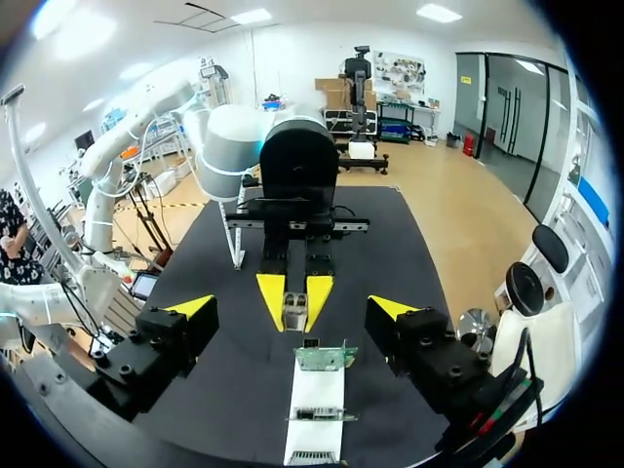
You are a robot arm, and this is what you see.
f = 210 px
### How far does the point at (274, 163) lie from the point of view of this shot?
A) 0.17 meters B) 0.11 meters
A

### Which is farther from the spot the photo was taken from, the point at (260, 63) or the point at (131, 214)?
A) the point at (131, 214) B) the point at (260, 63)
B

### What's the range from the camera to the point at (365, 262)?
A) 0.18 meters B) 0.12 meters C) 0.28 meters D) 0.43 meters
D

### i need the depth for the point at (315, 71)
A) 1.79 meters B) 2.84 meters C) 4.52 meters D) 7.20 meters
B

